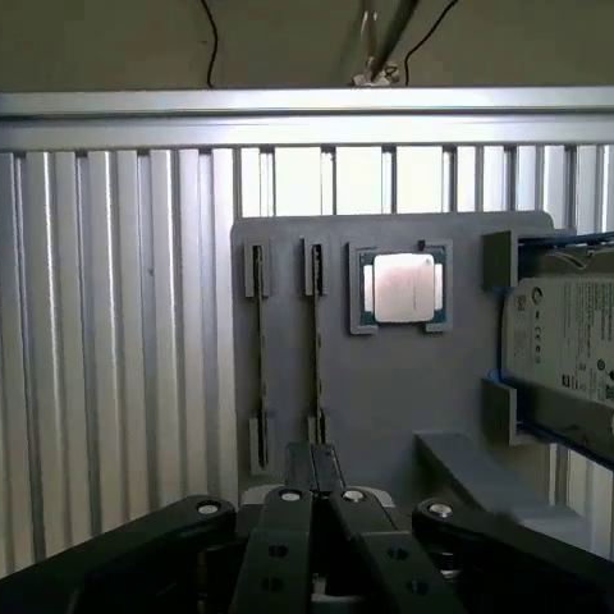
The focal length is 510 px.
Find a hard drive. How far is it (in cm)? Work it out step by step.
Location: (591, 310)
Edge pixels: (589, 237), (589, 456)
Span in pixels = 456 - 237 = 219 px
Real span ≈ 10.6 cm
Depth = focal length * real span / span in pixels = 510 * 10.6 / 219 = 24.7 cm
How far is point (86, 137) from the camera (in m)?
0.33
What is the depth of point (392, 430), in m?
0.33
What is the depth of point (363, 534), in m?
0.09
